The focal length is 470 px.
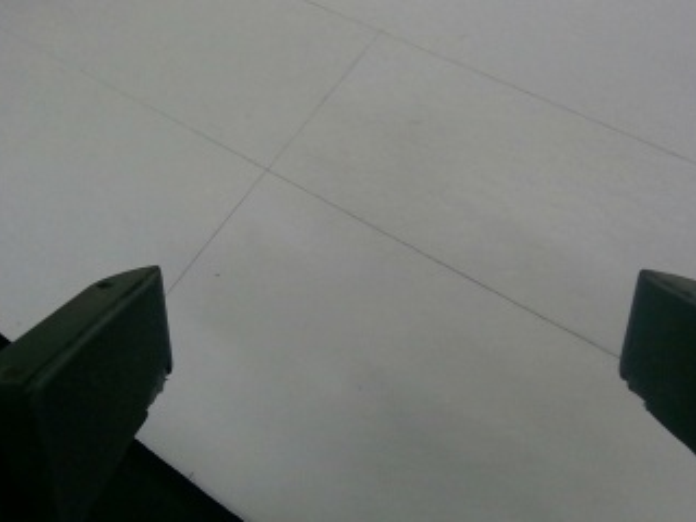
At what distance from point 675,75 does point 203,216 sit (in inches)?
8.57

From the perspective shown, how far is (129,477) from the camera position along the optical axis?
0.16 meters

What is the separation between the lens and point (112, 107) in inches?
8.51

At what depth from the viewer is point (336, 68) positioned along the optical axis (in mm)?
220

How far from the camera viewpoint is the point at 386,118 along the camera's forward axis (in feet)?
0.68

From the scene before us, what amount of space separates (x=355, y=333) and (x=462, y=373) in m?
0.04

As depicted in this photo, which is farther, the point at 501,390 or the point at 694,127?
the point at 694,127

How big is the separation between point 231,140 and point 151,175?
0.04m

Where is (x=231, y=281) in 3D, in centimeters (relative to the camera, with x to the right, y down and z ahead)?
(-4.4, 0.8, 18.1)

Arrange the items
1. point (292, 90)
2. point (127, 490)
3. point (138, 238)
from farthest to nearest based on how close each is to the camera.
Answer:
point (292, 90) > point (138, 238) > point (127, 490)

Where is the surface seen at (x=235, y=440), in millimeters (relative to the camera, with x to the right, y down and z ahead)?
(-38, 60, 159)

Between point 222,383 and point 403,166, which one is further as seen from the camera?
point 403,166

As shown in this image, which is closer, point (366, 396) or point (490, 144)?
point (366, 396)

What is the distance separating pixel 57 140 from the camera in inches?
8.29

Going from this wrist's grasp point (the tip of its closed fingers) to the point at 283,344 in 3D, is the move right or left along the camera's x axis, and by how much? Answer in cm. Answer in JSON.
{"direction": "left", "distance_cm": 3.2}

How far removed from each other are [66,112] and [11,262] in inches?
2.95

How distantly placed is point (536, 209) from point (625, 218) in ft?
0.11

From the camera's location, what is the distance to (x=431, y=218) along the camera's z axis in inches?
7.41

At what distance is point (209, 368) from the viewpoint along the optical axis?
0.17 metres

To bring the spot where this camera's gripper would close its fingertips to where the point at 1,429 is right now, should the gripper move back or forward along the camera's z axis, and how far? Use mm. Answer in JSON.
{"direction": "back", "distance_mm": 56}

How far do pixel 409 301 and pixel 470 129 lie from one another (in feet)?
0.27

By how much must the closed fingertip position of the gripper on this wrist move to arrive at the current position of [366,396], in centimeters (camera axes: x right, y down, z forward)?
(-0.3, 4.0, 5.0)

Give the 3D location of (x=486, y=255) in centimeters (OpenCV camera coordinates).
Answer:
(5.3, -0.2, 18.1)

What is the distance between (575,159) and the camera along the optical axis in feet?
0.64

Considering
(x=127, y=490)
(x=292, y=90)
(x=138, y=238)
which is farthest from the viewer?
(x=292, y=90)

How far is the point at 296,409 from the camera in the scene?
0.16 metres

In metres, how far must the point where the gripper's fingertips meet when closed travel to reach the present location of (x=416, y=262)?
0.07
